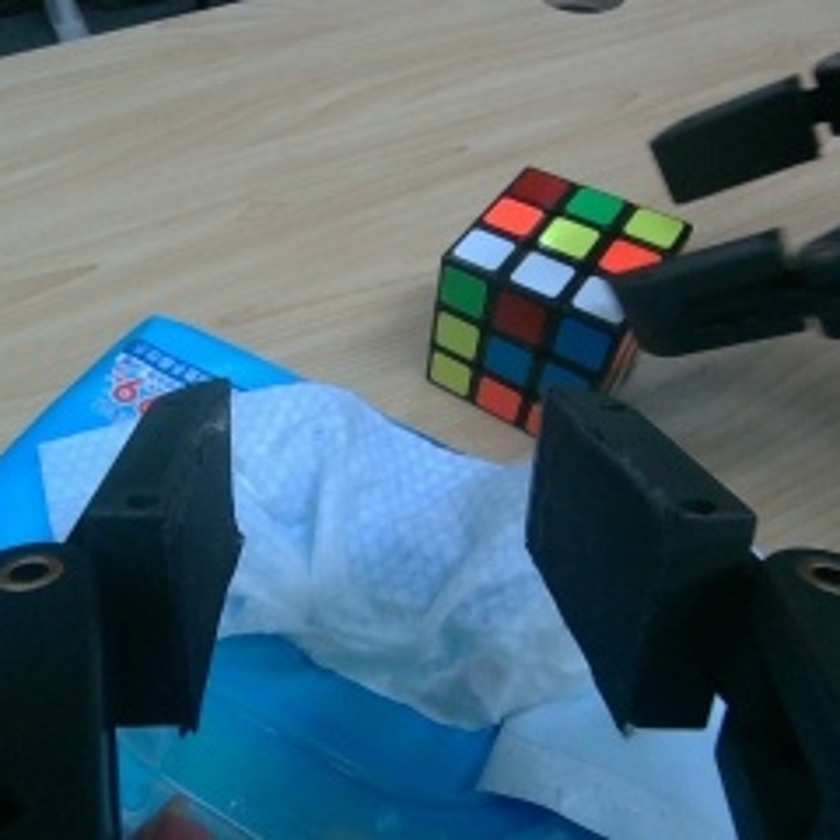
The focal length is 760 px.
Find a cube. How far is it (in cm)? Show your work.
Location: (533, 337)
Edges: (492, 411), (592, 187)
Apparent size = sqrt((592 - 492)^2 + (411 - 187)^2) = 245 px
Physical size ≈ 7.6 cm
Depth = focal length * physical size / apparent size = 760 * 7.6 / 245 = 23.6 cm
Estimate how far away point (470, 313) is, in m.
0.23
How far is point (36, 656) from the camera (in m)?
0.06
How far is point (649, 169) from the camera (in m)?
0.33
